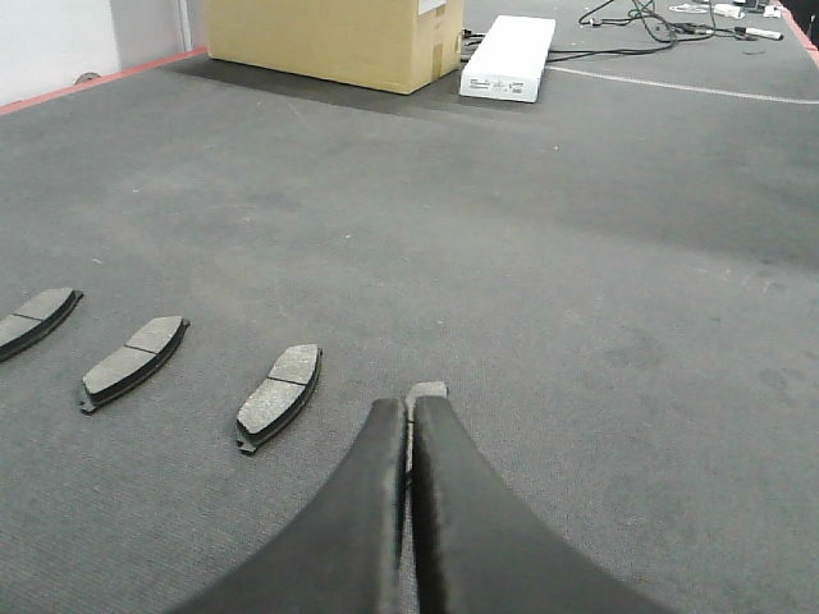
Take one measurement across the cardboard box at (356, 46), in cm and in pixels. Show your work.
True span ≈ 50.2 cm
Opposite edges: (209, 46), (460, 46)
Apparent span = 460 - 209 = 251 px
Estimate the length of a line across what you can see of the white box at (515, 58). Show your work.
True span ≈ 13.6 cm
Opposite edges: (473, 54), (545, 61)
Apparent span = √((545 - 473)² + (61 - 54)²) = 72 px
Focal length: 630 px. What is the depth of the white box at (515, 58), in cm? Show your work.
Depth = focal length · true span / apparent span = 630 · 13.6 / 72 = 119.0 cm
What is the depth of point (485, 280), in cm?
62.7
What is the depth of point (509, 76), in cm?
113.1
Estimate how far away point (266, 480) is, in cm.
41.2
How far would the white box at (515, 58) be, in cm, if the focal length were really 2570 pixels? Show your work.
Depth = focal length · true span / apparent span = 2570 · 13.6 / 72 = 485.4 cm
